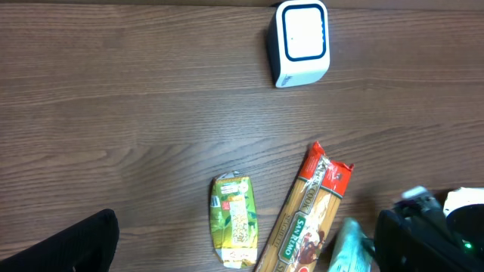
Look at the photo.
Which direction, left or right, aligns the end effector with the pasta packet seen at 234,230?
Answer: left
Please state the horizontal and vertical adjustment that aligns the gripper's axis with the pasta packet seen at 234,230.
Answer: left 1.3 cm / down 21.6 cm
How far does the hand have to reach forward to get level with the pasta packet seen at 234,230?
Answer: 19.9 cm
